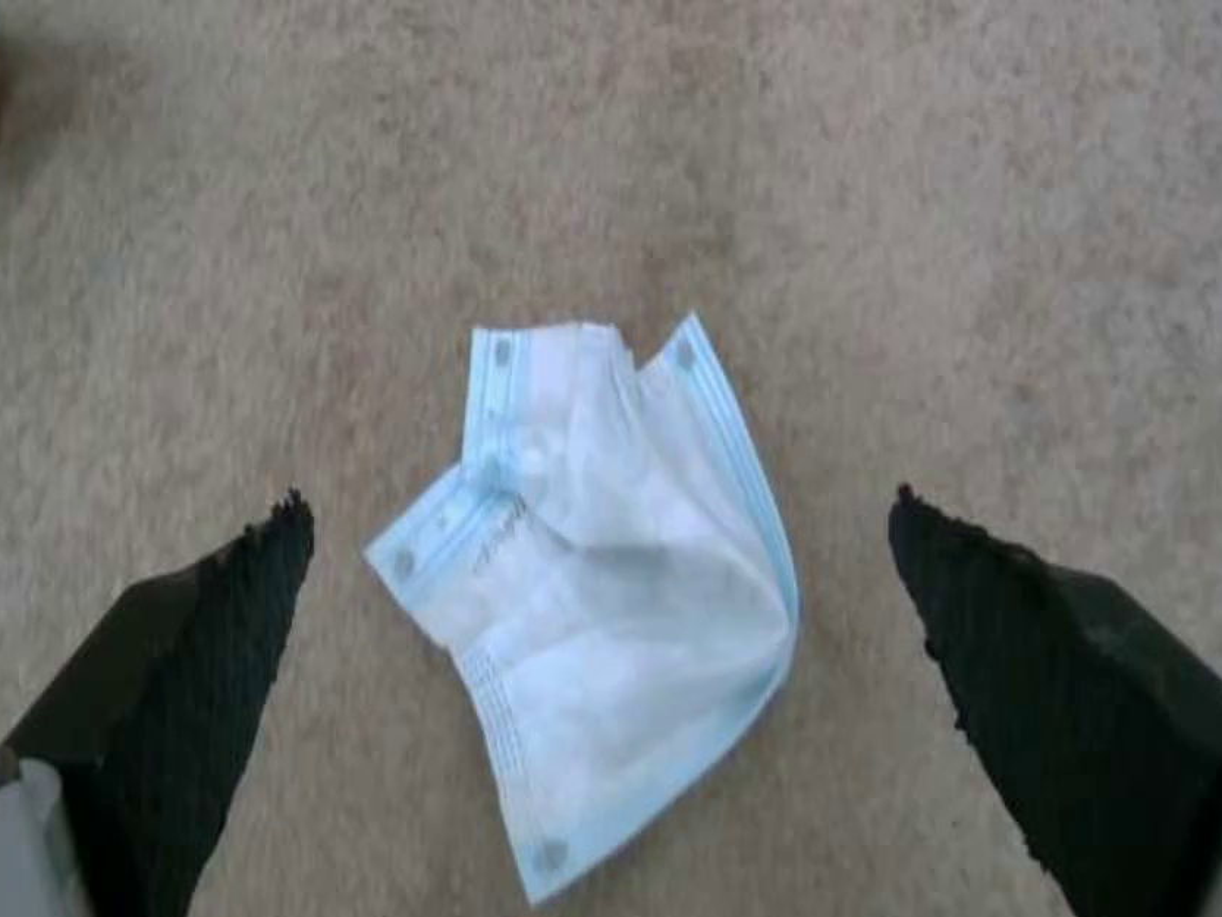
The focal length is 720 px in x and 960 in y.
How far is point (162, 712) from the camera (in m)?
0.081
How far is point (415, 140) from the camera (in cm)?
24.8
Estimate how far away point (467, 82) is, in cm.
25.6
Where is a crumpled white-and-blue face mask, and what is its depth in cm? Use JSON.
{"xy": [606, 590], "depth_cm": 18.3}
